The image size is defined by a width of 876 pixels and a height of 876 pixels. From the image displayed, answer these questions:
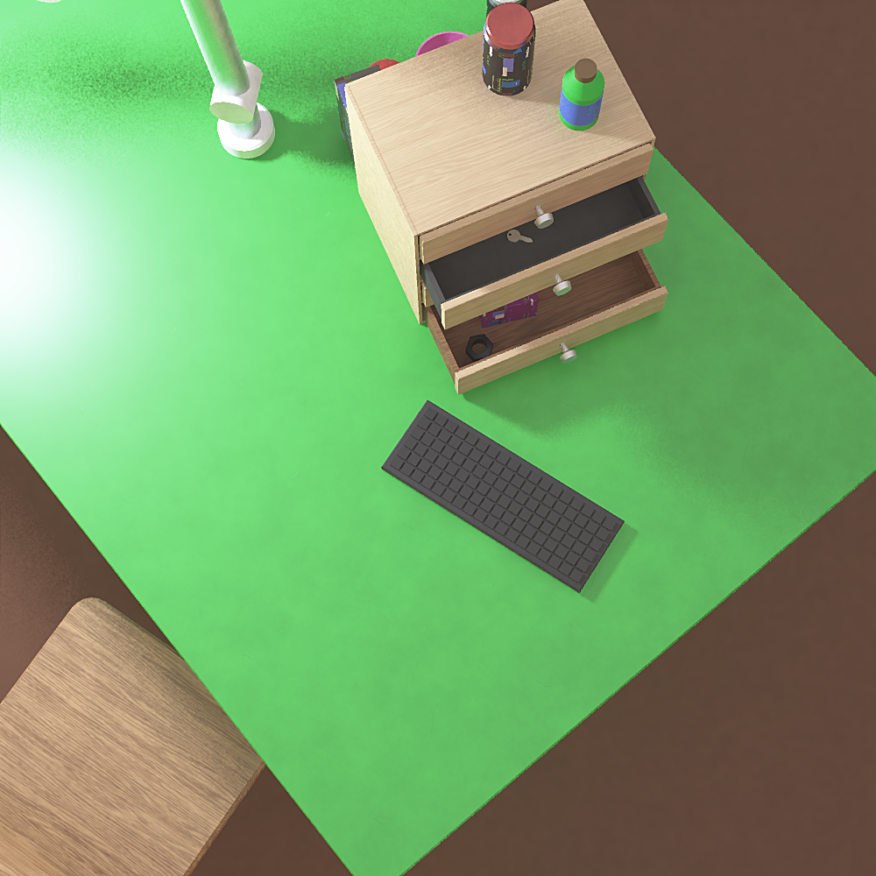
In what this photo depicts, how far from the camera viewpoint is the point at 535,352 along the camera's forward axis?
241.9 centimetres

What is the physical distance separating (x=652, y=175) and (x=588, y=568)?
0.666 metres

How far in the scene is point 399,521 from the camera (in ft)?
7.890

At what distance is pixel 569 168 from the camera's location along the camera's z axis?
86.27 inches

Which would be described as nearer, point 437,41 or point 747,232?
point 437,41

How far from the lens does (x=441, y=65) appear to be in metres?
2.239

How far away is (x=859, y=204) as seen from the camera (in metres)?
3.461

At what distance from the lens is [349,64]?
8.624 feet

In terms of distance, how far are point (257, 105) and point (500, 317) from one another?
0.541 meters

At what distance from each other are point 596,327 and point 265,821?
1.284 m

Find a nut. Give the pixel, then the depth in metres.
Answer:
(478, 340), 2.463 metres

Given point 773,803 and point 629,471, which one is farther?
point 773,803

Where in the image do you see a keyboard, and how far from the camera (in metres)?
(503, 496), 2.397 metres

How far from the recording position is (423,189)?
2184mm

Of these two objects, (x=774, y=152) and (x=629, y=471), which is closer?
(x=629, y=471)

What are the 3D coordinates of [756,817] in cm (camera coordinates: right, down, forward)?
(62.6, 74.6, 309.2)

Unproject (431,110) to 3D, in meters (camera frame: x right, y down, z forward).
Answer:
(-0.009, -0.462, 2.219)

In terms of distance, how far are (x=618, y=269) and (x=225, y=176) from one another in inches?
25.93

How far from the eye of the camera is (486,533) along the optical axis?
7.827ft
